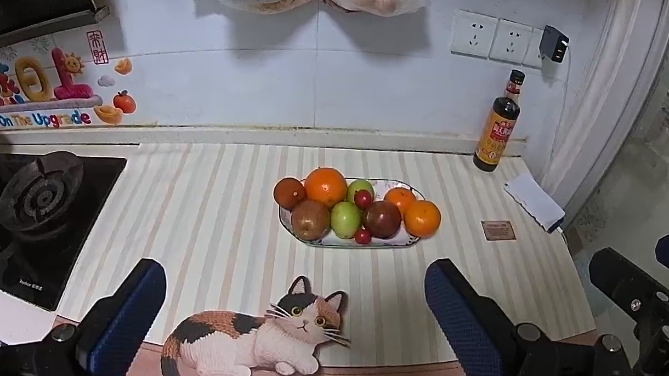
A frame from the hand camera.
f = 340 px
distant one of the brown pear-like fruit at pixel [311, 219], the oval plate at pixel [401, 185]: the oval plate
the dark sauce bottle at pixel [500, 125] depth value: 615 millimeters
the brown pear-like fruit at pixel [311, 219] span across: 64 millimeters
